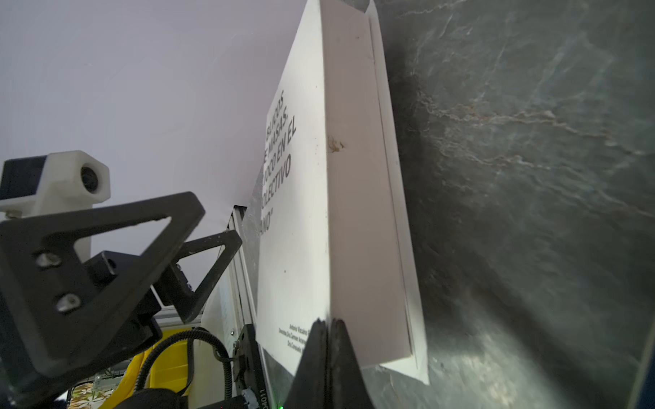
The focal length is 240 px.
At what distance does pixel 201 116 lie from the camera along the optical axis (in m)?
0.355

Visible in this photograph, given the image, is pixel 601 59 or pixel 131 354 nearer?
pixel 601 59

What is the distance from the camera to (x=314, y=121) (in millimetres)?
127

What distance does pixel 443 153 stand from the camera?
13.9 cm

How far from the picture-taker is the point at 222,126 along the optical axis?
0.373 meters

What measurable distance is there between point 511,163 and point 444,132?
40 mm

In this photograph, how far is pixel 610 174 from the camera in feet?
0.281

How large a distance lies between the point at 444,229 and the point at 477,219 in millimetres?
18

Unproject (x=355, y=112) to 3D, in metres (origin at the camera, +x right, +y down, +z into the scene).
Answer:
(0.015, -0.046, 0.128)

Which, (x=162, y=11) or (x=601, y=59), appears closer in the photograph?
(x=601, y=59)

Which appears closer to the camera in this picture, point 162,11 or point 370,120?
point 370,120

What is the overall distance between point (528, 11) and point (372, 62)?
75mm

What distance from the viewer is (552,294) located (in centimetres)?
9.5

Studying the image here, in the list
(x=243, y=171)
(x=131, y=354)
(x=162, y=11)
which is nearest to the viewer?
(x=131, y=354)

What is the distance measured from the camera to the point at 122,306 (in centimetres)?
11.5

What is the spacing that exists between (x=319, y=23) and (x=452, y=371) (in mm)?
188

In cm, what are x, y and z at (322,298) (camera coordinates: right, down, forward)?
(-0.2, 3.5, 9.9)

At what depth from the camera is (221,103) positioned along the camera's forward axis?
0.352 m

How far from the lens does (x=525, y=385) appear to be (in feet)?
0.325

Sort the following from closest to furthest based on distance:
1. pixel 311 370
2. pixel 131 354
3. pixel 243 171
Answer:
1. pixel 311 370
2. pixel 131 354
3. pixel 243 171

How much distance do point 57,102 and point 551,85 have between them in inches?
18.31

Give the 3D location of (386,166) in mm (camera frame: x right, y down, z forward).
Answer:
(31, -19, 126)

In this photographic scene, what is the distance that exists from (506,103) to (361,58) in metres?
0.079
